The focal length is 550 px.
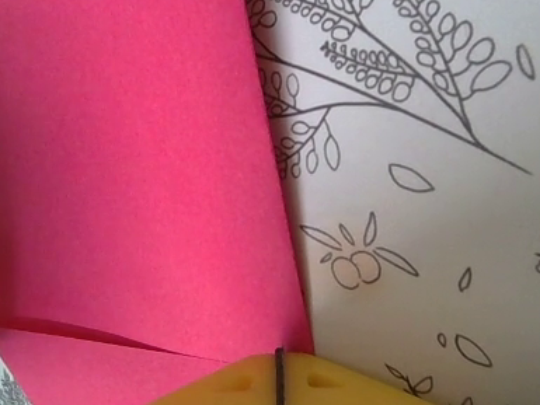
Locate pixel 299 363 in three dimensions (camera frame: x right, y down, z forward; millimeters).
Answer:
(5, 25, 86)

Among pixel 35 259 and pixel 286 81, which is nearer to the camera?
pixel 286 81

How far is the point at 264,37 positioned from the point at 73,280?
0.258 ft

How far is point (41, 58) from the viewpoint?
115 millimetres

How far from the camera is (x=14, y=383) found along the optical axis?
19.9 cm

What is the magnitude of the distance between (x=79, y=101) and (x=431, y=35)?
7.4 cm

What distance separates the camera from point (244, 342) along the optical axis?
0.100 metres

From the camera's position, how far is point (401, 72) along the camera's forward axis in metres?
0.068

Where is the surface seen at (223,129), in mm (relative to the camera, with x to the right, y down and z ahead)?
(-8, -12, 90)

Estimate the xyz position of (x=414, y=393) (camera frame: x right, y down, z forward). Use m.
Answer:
(0.021, 0.027, 0.080)

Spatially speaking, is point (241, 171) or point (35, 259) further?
point (35, 259)

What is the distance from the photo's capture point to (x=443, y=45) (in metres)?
0.064

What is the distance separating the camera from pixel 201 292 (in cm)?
10.3

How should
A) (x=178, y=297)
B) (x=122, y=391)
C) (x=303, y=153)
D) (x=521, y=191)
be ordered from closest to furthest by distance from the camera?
(x=521, y=191), (x=303, y=153), (x=178, y=297), (x=122, y=391)

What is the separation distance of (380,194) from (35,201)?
91mm

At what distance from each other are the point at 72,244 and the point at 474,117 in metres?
0.096

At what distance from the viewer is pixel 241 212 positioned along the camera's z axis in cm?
9.2

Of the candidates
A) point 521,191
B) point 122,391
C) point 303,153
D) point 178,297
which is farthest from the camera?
point 122,391

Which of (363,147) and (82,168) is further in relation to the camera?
(82,168)

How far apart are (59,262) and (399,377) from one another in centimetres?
8.6

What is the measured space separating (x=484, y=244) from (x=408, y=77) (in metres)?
0.023

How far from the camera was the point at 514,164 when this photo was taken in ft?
0.203

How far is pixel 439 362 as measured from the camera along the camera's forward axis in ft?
0.247
